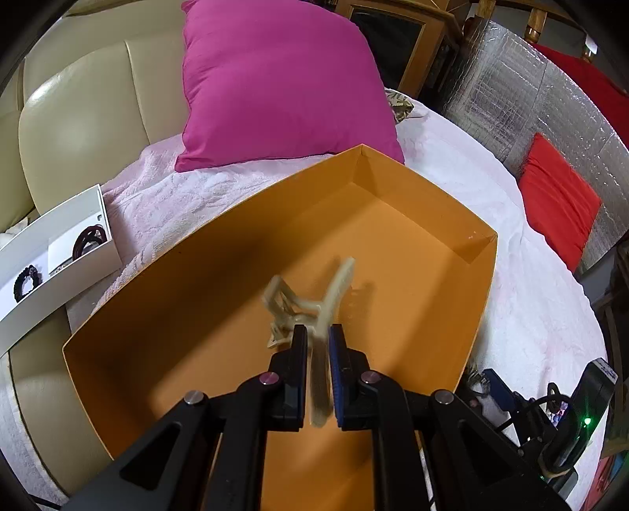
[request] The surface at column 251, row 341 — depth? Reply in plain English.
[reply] I'd say 174 millimeters.
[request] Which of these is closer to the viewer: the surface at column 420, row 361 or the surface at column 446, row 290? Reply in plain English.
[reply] Should be the surface at column 420, row 361.
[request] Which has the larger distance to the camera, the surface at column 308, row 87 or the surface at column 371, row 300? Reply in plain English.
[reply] the surface at column 308, row 87
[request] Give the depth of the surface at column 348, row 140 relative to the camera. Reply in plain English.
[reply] 333 millimeters from the camera.
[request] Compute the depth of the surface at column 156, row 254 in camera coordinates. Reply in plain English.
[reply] 198 millimeters, roughly.
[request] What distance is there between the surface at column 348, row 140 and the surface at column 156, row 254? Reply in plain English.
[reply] Approximately 307 millimeters.
